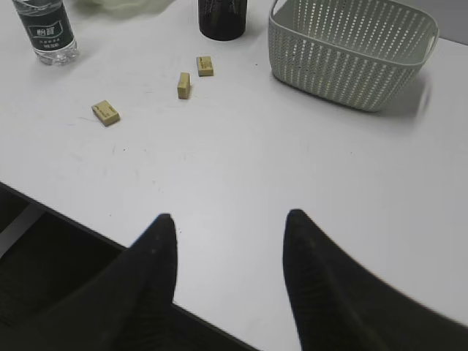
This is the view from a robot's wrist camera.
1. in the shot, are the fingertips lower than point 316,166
yes
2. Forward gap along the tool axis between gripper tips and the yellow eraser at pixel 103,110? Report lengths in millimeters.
~346 mm
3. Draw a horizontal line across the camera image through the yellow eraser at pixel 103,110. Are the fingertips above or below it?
below
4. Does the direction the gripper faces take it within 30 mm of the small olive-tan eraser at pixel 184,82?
no
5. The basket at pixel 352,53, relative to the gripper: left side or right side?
right
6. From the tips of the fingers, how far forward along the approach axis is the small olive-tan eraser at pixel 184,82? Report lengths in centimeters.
~38.5 cm
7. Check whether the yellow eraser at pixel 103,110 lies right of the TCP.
no
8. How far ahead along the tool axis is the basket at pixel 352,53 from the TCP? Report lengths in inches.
~13.1 in
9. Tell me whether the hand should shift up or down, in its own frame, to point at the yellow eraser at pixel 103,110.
down
